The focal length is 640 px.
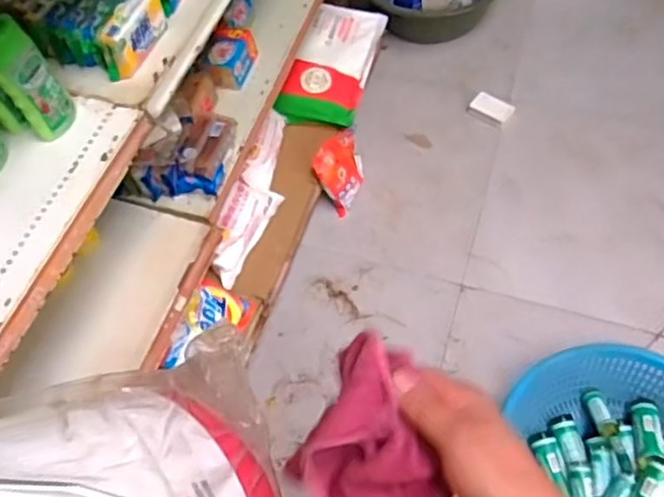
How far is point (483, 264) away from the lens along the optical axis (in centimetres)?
144.6

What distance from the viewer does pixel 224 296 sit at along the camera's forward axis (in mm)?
1302

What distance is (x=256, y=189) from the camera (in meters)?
1.434

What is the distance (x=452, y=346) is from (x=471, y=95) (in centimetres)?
65.7

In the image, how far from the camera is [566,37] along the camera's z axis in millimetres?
1651

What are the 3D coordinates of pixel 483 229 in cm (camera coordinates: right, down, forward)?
(35.6, -4.4, 149.6)

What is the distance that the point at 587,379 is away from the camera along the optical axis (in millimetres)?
1278

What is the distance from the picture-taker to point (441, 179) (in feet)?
5.239

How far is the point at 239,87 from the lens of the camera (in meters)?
1.228

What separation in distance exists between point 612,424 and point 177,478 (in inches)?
44.59

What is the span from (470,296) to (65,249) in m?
0.918

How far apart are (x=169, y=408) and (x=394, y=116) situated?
56.58 inches

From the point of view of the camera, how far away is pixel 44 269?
75.8cm

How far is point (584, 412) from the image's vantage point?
4.151ft

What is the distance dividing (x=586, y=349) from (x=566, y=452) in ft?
0.666

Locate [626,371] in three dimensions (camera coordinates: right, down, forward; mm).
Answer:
(578, 241, 1254)

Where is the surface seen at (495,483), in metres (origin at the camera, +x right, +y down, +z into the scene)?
(0.088, 0.126, 0.347)

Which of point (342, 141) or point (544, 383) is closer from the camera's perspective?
point (544, 383)

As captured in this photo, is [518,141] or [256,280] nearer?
[256,280]

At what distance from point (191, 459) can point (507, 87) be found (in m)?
1.560

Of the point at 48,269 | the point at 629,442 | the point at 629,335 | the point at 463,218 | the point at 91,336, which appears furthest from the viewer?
the point at 463,218

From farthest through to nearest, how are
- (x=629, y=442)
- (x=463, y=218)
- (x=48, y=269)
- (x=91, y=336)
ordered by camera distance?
(x=463, y=218), (x=629, y=442), (x=91, y=336), (x=48, y=269)

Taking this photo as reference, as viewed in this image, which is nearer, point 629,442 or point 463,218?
point 629,442
